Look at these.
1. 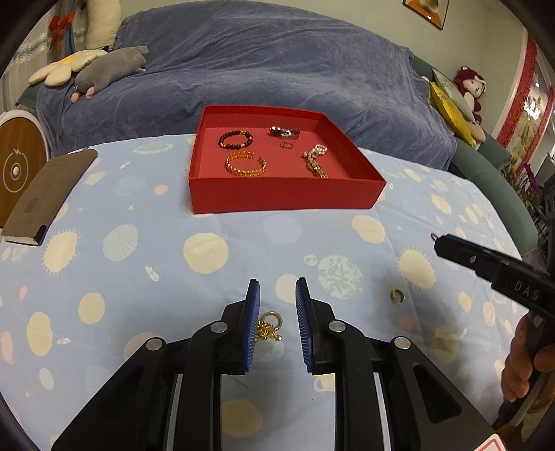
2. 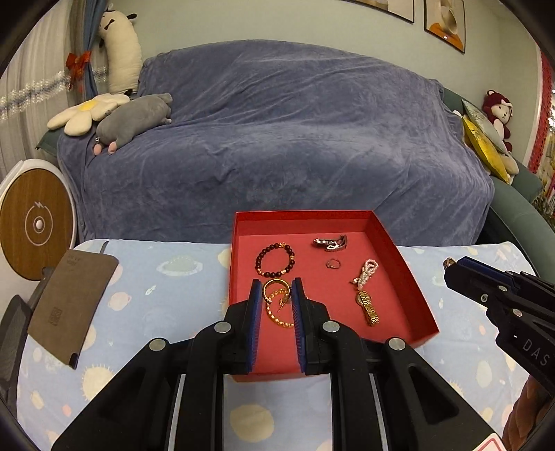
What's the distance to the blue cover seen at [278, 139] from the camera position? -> Roughly 0.729 m.
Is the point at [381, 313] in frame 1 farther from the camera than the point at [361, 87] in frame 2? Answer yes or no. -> No.
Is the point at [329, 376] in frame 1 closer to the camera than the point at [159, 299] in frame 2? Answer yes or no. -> Yes.
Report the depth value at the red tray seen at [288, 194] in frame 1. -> Roughly 0.237 m.
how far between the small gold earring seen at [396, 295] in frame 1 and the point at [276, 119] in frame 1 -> Roughly 0.372 m.
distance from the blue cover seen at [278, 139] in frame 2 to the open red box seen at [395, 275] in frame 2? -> Roughly 0.625 m.
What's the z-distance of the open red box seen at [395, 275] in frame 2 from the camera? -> Roughly 0.289 m.
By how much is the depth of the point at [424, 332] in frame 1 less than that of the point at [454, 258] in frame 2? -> 0.166 m.
